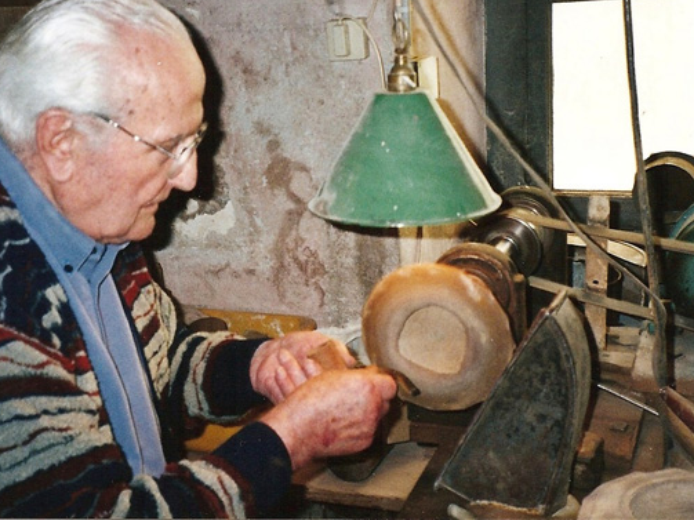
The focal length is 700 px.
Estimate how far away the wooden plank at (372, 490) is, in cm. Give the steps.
Endpoints: (305, 495), (434, 452)
True span ≈ 38.5 cm
Span in pixels = √((434 - 305)² + (495 - 452)²) = 136 px
Distance from the camera = focal length × true span / span in pixels = 700 × 38.5 / 136 = 198.2 cm
